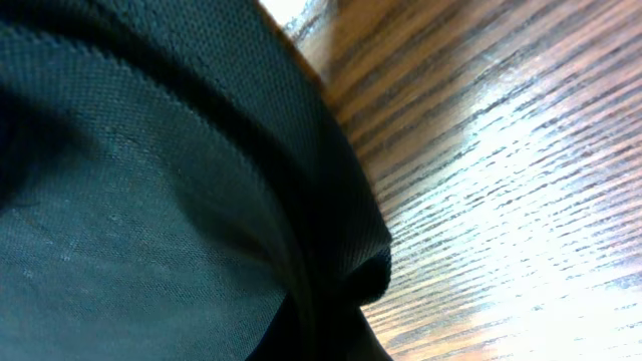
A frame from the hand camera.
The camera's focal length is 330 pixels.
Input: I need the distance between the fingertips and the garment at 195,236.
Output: Approx. 0.039m
